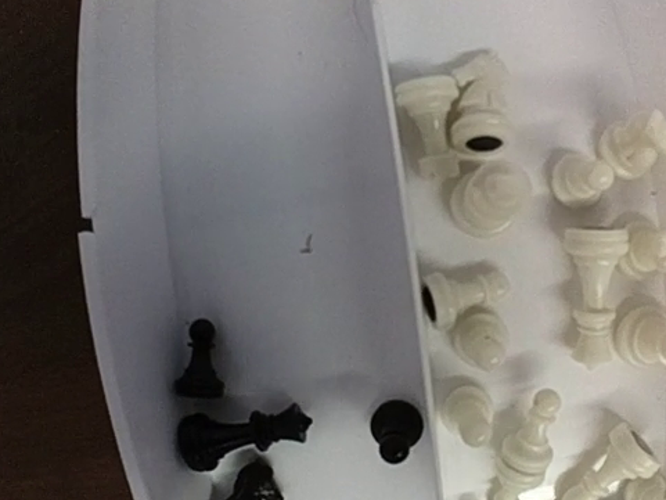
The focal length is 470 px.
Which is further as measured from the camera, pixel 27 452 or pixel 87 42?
pixel 27 452

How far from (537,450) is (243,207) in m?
0.115

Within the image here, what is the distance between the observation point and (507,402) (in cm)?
12.7

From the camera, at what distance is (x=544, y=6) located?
126 millimetres

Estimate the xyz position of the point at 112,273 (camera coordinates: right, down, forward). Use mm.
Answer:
(-59, 5, 116)

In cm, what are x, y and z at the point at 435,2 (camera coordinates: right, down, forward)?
(3.1, -8.0, 13.2)

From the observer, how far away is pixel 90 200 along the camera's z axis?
0.368ft

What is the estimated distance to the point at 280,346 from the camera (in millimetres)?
141

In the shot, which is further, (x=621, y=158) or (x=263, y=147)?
(x=263, y=147)

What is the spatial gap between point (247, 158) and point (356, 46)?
0.049 m

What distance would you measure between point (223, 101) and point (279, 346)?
81 millimetres

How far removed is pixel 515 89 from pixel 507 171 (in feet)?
0.087

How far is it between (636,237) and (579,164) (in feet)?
0.088

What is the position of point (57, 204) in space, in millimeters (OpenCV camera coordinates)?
(-108, -20, 162)

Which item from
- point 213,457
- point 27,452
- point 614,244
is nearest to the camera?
point 614,244

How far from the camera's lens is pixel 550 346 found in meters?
0.125

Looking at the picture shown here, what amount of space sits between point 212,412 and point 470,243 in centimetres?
9.8

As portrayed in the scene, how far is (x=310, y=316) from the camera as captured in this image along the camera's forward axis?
5.47 inches

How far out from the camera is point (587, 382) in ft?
0.402

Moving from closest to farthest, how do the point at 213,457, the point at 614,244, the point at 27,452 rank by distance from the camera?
the point at 614,244, the point at 213,457, the point at 27,452

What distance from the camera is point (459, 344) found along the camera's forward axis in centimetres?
12.7

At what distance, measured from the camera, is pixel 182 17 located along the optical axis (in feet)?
0.488

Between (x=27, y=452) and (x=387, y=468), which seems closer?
(x=387, y=468)
